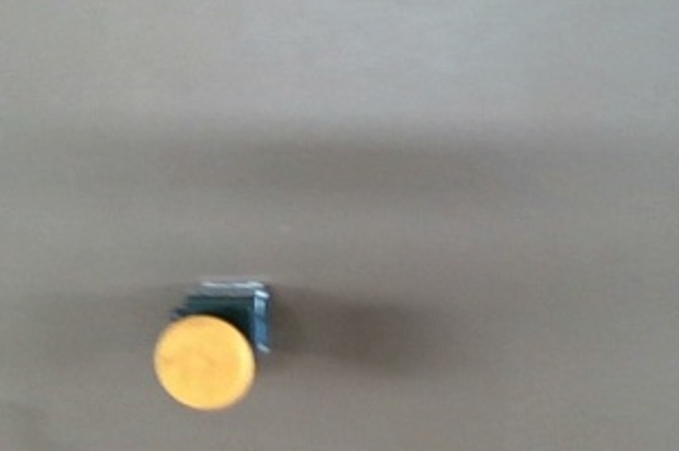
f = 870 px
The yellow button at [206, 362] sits 354 millimetres from the camera.
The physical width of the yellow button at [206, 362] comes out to 41 millimetres.
